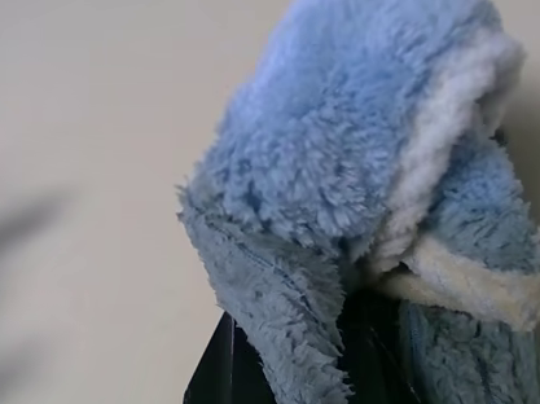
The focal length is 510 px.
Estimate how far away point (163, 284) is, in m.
0.187
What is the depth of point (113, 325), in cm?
19.7
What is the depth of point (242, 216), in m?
0.092
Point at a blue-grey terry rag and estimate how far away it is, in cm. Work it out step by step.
Position in the image: (354, 171)
Opposite edges: (204, 260), (530, 219)
Apparent size = sqrt((530 - 204)^2 + (260 - 219)^2) = 329 px
Real size: about 6.1 cm
Depth = focal length * real size / apparent size = 510 * 6.1 / 329 = 9.5 cm
